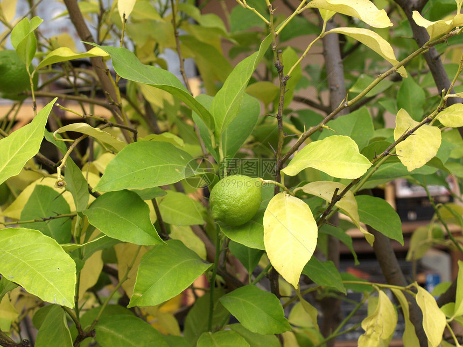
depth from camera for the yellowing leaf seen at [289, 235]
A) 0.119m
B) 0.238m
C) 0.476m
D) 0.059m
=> C
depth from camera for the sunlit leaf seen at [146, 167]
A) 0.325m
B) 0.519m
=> B
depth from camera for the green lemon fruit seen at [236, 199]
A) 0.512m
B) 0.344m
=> A
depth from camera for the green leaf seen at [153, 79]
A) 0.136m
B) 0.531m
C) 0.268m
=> B
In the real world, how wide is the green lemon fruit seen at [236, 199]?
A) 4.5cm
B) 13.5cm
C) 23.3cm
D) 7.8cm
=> A
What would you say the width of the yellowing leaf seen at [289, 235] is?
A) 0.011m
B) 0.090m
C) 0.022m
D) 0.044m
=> D
